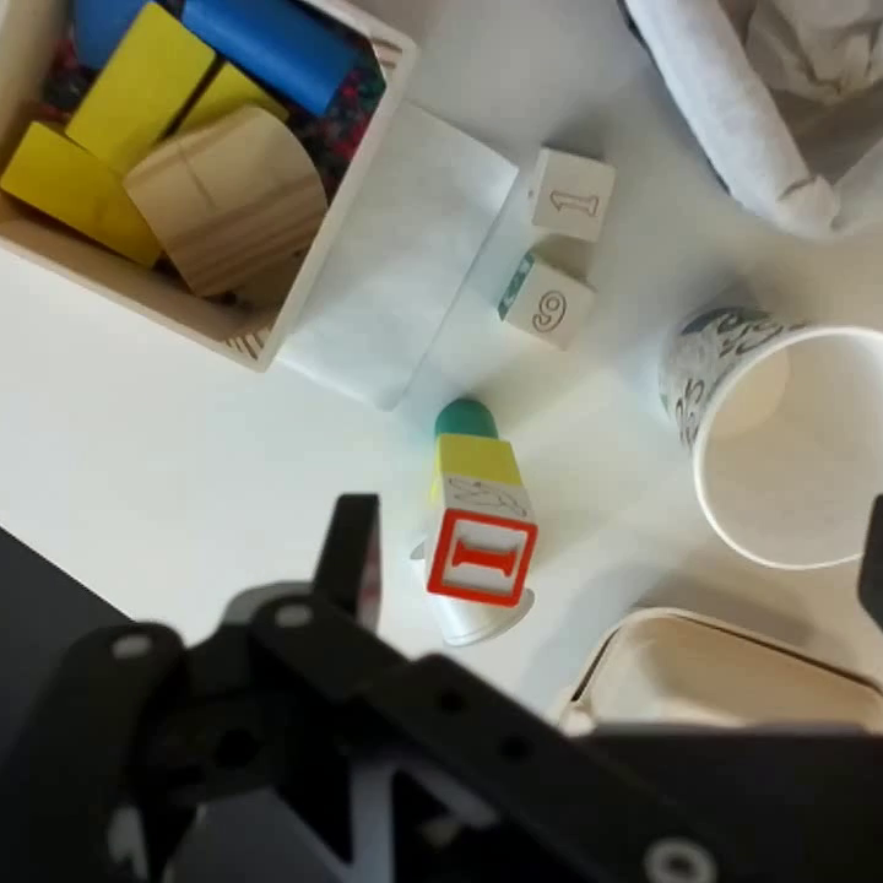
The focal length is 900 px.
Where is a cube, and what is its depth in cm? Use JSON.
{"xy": [574, 182], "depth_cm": 35.7}
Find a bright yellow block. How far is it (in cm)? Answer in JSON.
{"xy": [231, 93], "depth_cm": 34.5}
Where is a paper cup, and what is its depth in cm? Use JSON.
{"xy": [803, 402], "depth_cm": 39.5}
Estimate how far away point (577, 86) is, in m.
0.371
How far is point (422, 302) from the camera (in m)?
0.399
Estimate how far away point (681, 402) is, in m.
0.353
